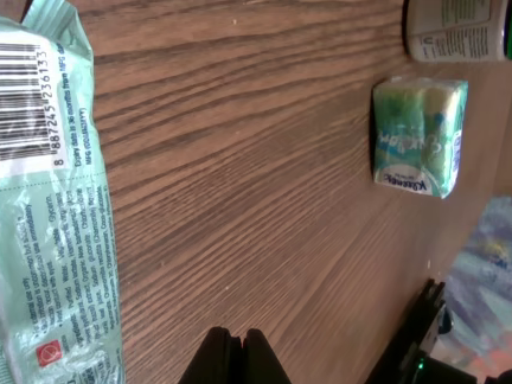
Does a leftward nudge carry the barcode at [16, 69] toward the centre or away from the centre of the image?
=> Away from the centre
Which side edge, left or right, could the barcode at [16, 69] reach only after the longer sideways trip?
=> Right
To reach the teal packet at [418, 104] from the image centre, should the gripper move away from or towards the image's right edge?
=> Towards
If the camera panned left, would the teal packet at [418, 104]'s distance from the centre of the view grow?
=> Yes
